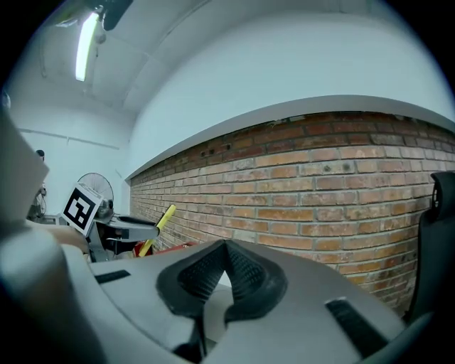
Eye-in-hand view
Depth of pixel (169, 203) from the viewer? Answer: about 82.4 centimetres
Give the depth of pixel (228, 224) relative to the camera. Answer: about 51.8 centimetres
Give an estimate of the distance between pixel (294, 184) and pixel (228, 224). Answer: about 35.4 centimetres
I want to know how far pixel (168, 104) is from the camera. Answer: about 81.3 centimetres
